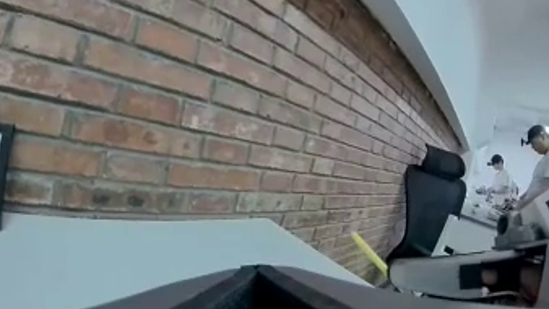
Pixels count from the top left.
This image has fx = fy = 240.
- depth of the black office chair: 120.0 centimeters.
